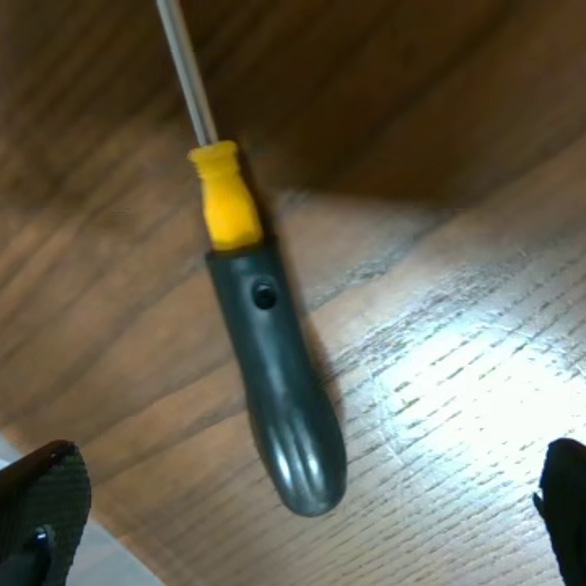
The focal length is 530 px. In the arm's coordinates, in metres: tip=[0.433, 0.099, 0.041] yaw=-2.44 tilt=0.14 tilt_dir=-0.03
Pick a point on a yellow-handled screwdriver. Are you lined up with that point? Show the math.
Yellow-handled screwdriver: at (297, 430)
Going straight down, the gripper lands at: (321, 377)
Gap right in the image ≈ -0.005 m
Gap up in the image ≈ -0.011 m
Image right, in the arm's axes = (cos(yaw), sin(yaw)) = (cos(-2.44), sin(-2.44)) = (-0.764, -0.645)
Image up, in the arm's axes = (-sin(yaw), cos(yaw)) = (0.645, -0.764)
Move = gap right × image right + gap up × image up = -0.005 × (-0.764, -0.645) + (-0.011) × (0.645, -0.764) = (-0.003, 0.012) m
Goal = tip + move = (0.433, 0.099) + (-0.003, 0.012) = (0.430, 0.111) m
Distance to move = √((-0.003)² + 0.012²) = 0.012 m
Lined up (within 0.02 m)? 0.012 < 0.02, so yes
